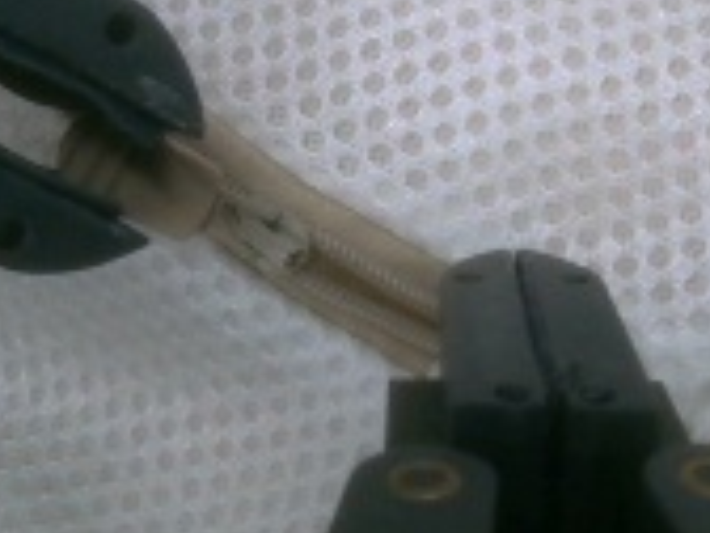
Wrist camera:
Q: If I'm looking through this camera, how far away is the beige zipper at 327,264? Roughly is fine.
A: 11 cm
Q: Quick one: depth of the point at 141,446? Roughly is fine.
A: 12 cm
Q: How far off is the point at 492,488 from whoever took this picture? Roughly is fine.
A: 6 cm
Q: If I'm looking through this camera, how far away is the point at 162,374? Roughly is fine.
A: 12 cm
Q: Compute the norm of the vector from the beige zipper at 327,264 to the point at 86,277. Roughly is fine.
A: 3 cm
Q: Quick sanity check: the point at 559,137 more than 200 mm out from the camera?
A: no
